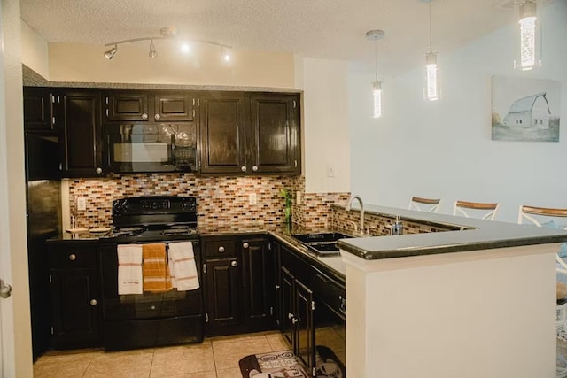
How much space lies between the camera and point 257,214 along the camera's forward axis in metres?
3.68

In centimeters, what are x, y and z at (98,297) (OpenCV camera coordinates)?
(-146, 86, 290)

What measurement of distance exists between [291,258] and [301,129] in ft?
4.35

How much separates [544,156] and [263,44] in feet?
14.4

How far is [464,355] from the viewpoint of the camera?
4.55 feet

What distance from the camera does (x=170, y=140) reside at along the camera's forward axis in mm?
3168

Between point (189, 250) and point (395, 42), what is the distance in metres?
2.37

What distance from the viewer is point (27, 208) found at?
2617mm

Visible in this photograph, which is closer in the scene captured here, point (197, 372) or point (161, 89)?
point (197, 372)

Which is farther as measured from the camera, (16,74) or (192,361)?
(192,361)

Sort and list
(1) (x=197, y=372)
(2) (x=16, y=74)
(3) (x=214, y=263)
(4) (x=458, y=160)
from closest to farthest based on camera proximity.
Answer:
1. (2) (x=16, y=74)
2. (1) (x=197, y=372)
3. (3) (x=214, y=263)
4. (4) (x=458, y=160)

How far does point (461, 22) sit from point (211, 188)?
2494 millimetres

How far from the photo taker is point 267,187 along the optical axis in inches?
146

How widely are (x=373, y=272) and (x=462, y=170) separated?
3.98m

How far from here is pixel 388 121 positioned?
437 centimetres

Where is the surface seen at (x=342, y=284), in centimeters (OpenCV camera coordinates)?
(28, 45, 172)

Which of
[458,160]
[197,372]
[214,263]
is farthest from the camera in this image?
[458,160]

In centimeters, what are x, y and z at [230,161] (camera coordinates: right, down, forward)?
(-47, -25, 329)

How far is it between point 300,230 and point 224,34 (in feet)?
5.56

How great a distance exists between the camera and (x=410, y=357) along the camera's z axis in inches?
52.0

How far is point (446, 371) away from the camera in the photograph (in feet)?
4.47

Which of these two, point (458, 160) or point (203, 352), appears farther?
point (458, 160)

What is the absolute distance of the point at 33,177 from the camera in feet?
8.84
